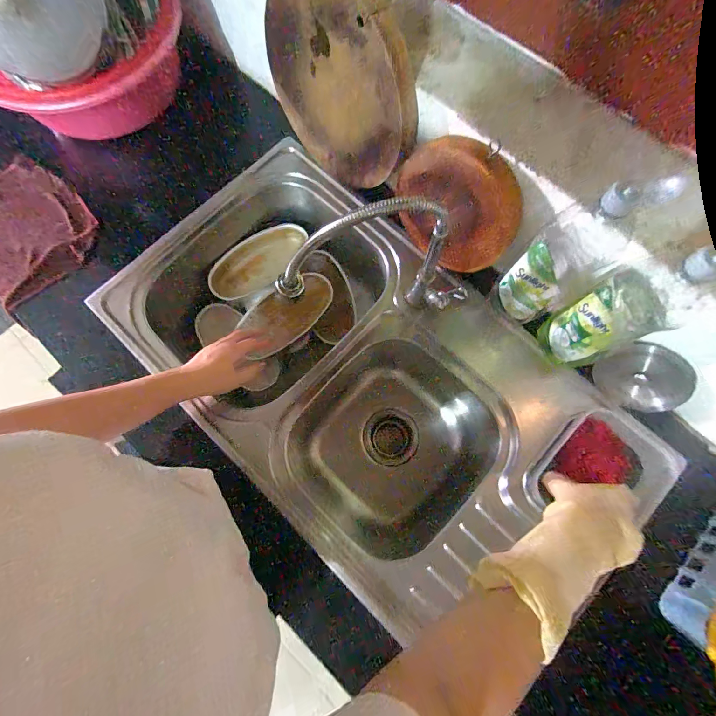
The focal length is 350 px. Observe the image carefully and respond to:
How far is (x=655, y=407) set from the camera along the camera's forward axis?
50.9 cm

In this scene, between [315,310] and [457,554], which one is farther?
[315,310]

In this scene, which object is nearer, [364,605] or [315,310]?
[364,605]

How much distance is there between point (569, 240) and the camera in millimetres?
424

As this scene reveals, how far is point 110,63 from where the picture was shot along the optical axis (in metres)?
0.540

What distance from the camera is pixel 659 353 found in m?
0.489

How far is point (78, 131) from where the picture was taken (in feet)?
2.031

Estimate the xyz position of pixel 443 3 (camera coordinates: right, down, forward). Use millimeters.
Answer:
(114, -473, 465)

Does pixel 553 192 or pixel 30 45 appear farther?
pixel 30 45

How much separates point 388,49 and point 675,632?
2.719 feet

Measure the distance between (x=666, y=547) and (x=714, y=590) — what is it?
0.237 ft

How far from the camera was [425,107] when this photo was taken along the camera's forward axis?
45.7cm

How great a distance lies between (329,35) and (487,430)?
25.13 inches

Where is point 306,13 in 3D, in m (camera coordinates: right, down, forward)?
(-0.067, -0.442, 0.447)

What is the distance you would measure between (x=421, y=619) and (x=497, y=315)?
1.576 ft

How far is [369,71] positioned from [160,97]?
15.05 inches

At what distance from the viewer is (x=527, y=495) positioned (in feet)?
1.734

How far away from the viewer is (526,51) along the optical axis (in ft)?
1.440

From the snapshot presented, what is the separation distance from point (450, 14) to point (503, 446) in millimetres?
624

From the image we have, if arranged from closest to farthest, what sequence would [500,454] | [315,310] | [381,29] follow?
1. [381,29]
2. [500,454]
3. [315,310]

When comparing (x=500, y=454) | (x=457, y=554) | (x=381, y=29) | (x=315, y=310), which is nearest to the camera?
(x=381, y=29)

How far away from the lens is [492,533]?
0.510 m

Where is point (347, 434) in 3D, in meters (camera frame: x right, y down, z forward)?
(-0.022, 0.162, 0.739)
